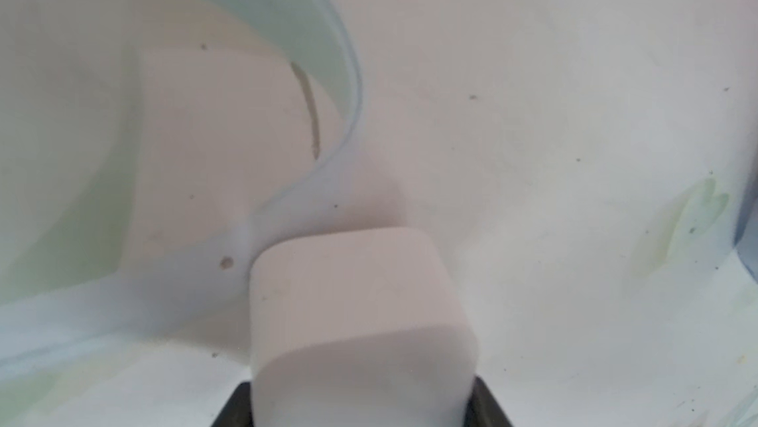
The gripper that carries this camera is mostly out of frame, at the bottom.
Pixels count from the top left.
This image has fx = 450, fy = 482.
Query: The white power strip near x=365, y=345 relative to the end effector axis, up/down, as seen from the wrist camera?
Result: 31 mm up
